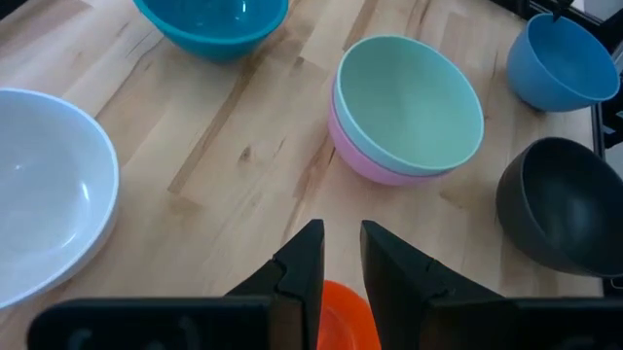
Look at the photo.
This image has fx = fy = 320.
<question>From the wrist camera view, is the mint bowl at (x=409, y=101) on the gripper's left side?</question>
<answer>no</answer>
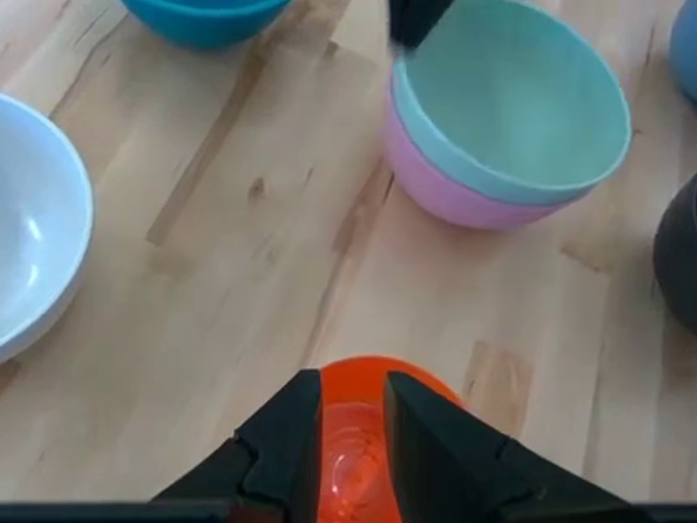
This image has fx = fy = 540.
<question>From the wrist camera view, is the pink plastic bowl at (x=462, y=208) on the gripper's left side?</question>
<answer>no</answer>
